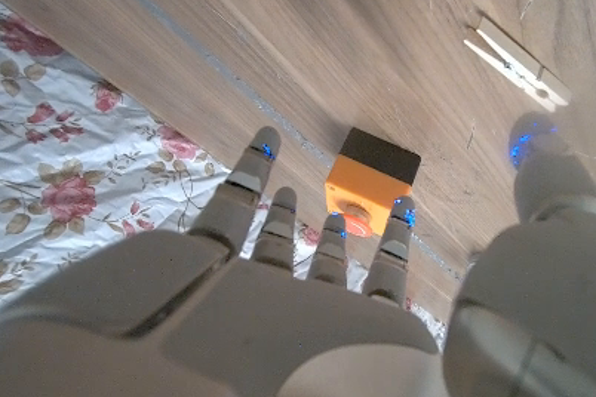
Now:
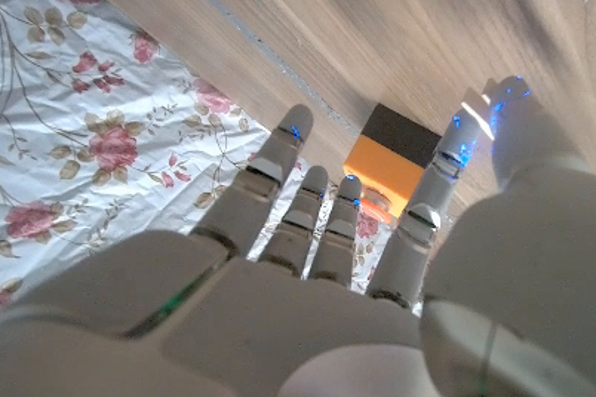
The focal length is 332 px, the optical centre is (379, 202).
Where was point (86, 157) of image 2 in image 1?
[38, 209]
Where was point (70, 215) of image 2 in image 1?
[15, 273]
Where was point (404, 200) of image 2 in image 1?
[386, 210]
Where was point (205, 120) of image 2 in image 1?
[169, 166]
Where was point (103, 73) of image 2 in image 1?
[60, 123]
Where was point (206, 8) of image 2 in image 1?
[184, 51]
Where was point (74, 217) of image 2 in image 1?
[20, 275]
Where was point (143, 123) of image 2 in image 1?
[102, 172]
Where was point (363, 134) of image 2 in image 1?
[341, 154]
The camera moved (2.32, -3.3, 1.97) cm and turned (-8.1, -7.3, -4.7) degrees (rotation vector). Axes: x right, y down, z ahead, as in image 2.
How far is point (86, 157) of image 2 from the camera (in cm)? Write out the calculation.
Match in image 1: (38, 209)
Lens distortion: small
With the camera's turn undone = (38, 209) rotated by (8.1, 7.3, 4.7) degrees = (114, 140)
Disparity in x = 114 - 86 = 28 px
Pixels from centre = 114 - 379 = -265 px
Depth = (focal length × move right - pixels from centre × move ahead) / disparity = (332 × 2.32 - (-265) × 1.97) / 28 = (770.24 - (-522.05)) / 28 = 1292.29 / 28 = 46.2 cm
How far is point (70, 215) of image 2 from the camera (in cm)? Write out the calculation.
Match in image 1: (15, 273)
Lens distortion: small
With the camera's turn undone = (15, 273) rotated by (8.1, 7.3, 4.7) degrees = (99, 195)
Disparity in x = 99 - 70 = 29 px
Pixels from centre = 99 - 379 = -280 px
Depth = (focal length × move right - pixels from centre × move ahead) / disparity = (332 × 2.32 - (-280) × 1.97) / 29 = (770.24 - (-551.6)) / 29 = 1321.84 / 29 = 45.6 cm
